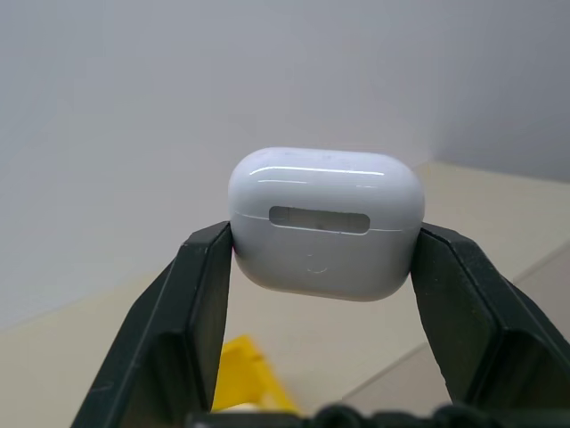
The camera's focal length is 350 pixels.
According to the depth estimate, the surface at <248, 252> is 3.7 inches from the camera.
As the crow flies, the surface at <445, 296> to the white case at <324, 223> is 1.2 inches.
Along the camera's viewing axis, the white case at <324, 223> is 3.4 inches out.
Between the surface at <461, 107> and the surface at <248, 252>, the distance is 35.5 inches.
